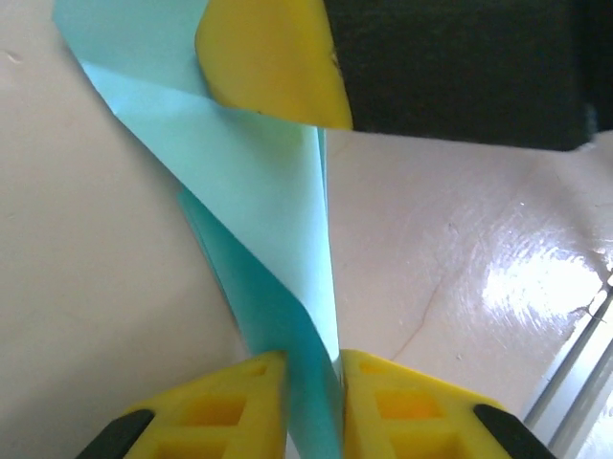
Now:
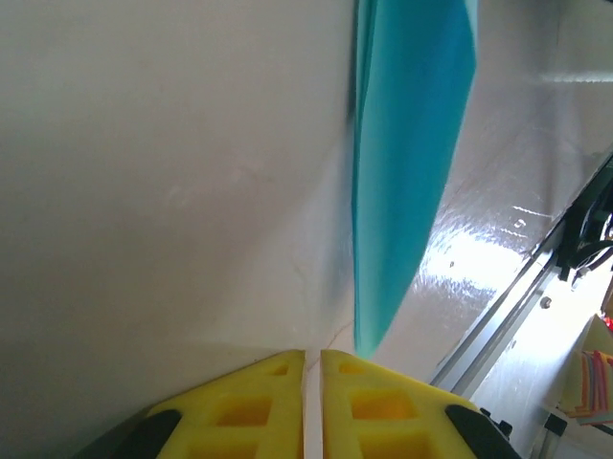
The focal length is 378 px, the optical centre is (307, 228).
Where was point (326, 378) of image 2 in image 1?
on the gripper
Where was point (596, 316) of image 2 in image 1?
out of view
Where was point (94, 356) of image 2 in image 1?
out of view
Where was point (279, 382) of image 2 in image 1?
on the gripper
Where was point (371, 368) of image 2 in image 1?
on the gripper
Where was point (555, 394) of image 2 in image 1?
out of view
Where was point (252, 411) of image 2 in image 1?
on the gripper
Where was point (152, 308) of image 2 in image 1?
out of view
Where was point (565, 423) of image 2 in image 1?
out of view
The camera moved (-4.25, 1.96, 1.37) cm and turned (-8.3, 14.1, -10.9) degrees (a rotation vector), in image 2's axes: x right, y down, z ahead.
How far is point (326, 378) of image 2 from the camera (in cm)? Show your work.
In image 1: it moves with the camera, so can't triangulate
Depth by eye ≈ 7.6 cm
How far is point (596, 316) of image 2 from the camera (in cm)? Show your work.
In image 1: out of view, so can't triangulate
Depth by eye ≈ 63.7 cm
